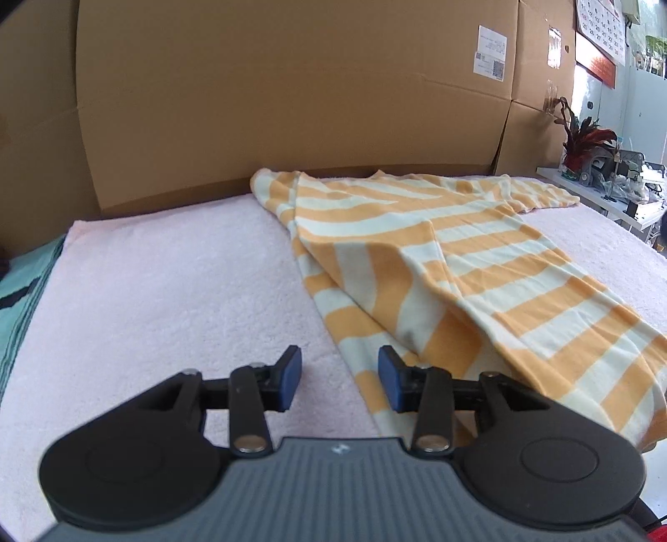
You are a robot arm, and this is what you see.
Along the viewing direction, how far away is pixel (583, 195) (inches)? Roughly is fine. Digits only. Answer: 19
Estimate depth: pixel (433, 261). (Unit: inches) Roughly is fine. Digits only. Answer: 9
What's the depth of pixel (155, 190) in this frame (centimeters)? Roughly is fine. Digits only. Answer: 32
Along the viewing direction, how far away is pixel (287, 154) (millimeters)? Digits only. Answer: 370
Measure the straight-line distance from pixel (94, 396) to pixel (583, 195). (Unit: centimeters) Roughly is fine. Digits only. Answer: 78
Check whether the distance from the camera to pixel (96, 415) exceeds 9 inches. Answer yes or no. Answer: no
